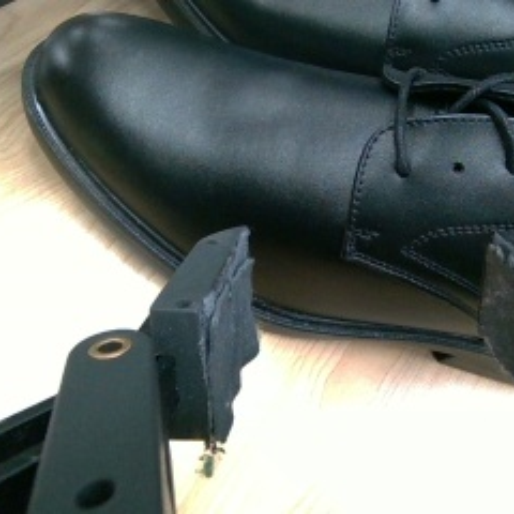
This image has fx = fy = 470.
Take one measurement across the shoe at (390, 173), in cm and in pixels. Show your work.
Physical span ≈ 10.2 cm
Opposite edges: (366, 337), (406, 72)
Span in the image = √((406 − 366)² + (337 − 72)²) = 268 px
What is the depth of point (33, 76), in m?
0.17
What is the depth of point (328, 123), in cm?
16.1
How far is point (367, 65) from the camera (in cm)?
21.2
